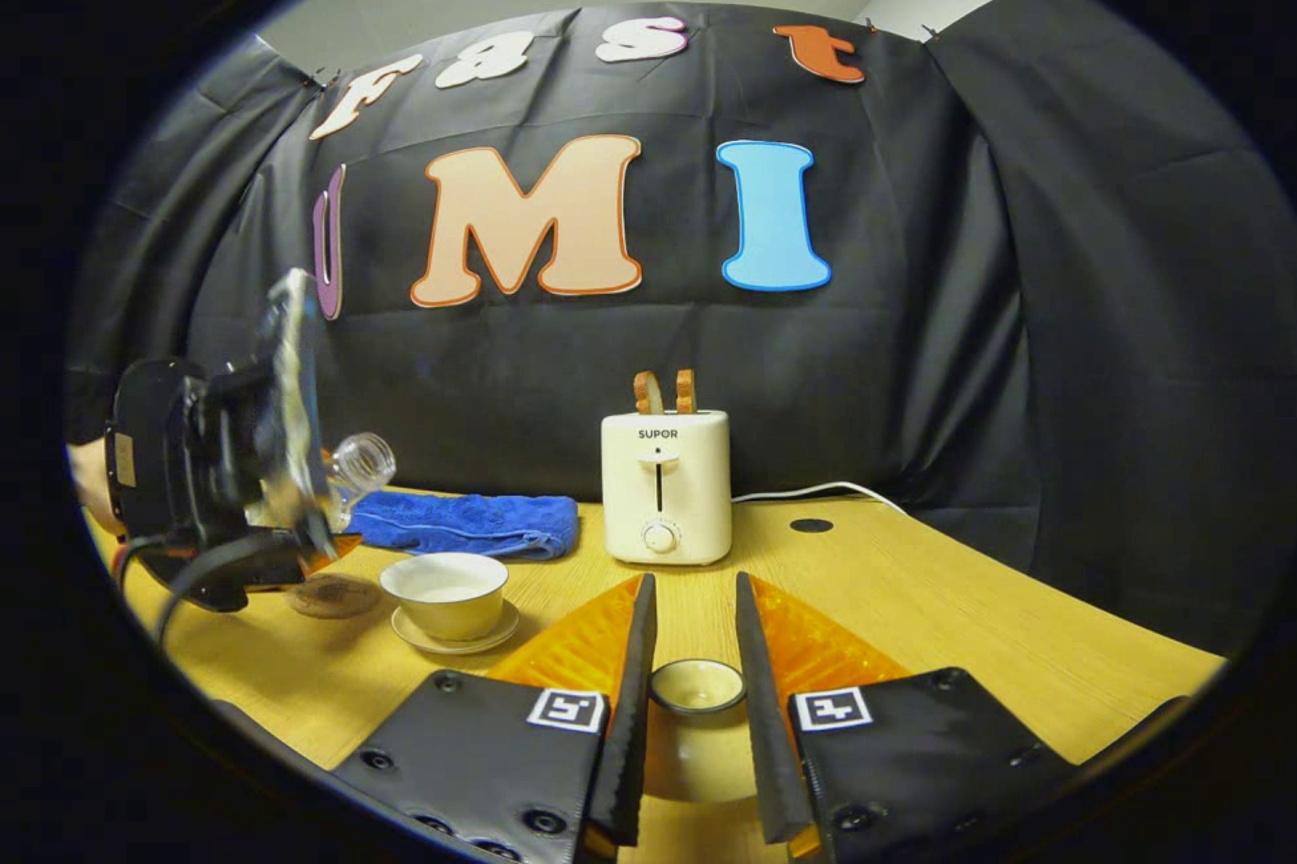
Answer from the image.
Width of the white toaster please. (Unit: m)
0.12 m
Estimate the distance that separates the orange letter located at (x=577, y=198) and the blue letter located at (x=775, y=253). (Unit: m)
0.32 m
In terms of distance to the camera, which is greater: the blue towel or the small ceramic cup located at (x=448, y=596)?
the blue towel
